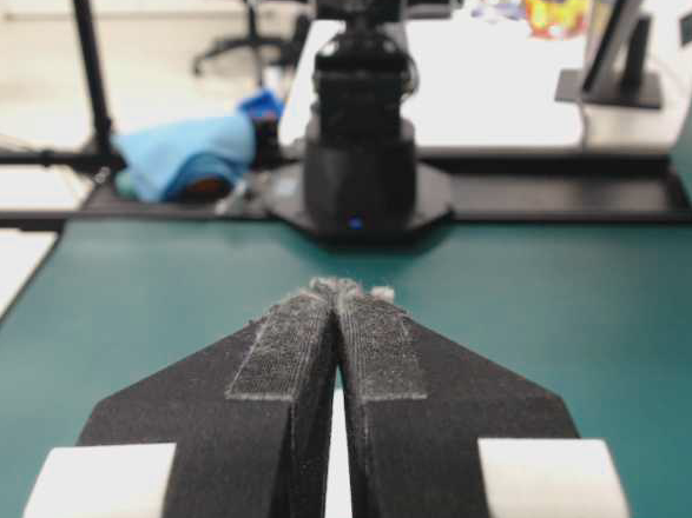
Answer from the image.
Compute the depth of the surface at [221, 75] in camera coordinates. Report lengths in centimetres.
386.8 cm
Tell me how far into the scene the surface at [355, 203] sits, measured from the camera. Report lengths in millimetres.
772 mm
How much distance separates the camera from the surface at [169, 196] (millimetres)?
856 mm
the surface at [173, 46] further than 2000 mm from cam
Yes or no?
yes
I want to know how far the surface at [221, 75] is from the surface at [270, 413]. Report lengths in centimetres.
394.5 cm
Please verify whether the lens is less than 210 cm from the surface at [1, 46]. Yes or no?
no
